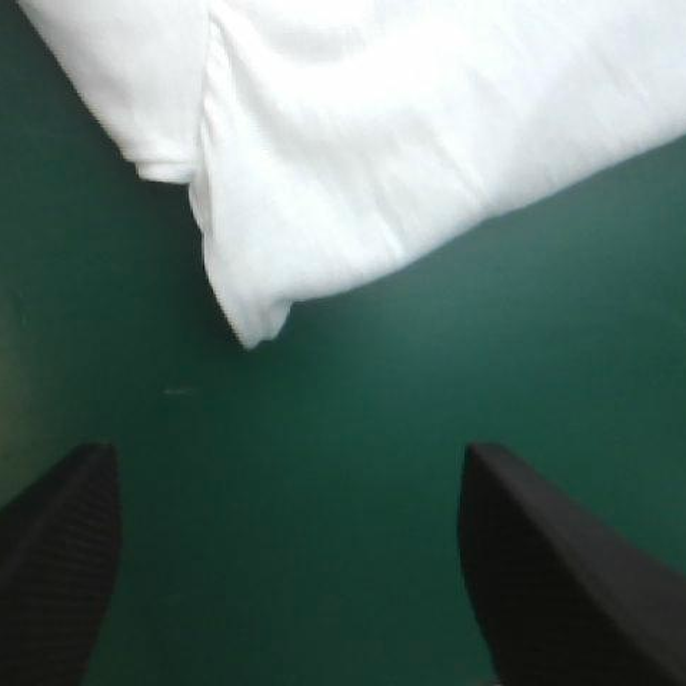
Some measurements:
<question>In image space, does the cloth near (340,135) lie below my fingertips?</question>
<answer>No.</answer>
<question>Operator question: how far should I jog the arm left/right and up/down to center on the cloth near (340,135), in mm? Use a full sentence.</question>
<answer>The end effector points straight at the cloth near (340,135) after shifting 12 millimetres to the right and 50 millimetres up.</answer>
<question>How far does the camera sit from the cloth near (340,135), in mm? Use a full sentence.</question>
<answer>Relative to the camera, the cloth near (340,135) sits at a depth of 176 millimetres.</answer>
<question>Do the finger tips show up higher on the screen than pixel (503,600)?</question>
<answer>Yes.</answer>
